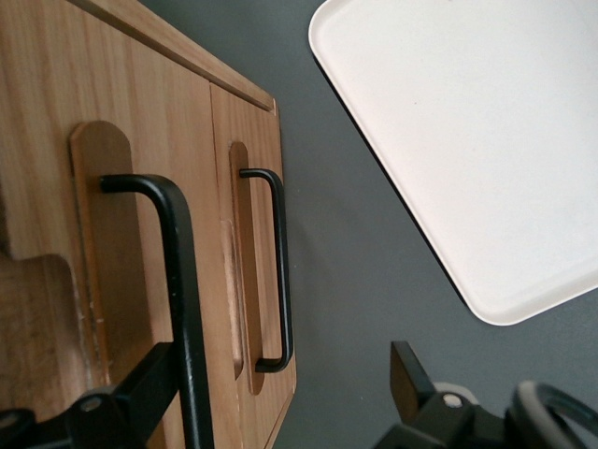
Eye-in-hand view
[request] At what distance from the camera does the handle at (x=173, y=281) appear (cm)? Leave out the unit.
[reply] 14.0
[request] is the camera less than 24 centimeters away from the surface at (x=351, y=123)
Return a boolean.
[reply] false
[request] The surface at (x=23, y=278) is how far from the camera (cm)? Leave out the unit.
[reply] 11.2
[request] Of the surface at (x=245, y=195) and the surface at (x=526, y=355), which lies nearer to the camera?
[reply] surface at (x=245, y=195)
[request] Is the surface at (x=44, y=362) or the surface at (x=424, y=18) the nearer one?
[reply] surface at (x=44, y=362)
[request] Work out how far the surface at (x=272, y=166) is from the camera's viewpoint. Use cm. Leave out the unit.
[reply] 36.6
